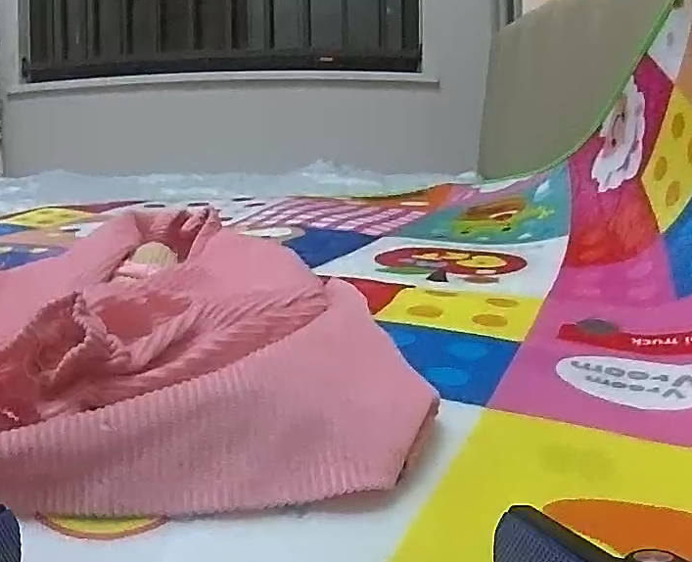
Prompt: Please tell me the depth of pixel (576, 193) as seen from the camera.
Response: About 75.0 cm from the camera.

Prompt: Please tell me the depth of pixel (633, 257) as seen from the camera.
Response: About 55.9 cm from the camera.

Prompt: Please tell me the depth of pixel (504, 300) as seen from the camera.
Response: About 49.8 cm from the camera.

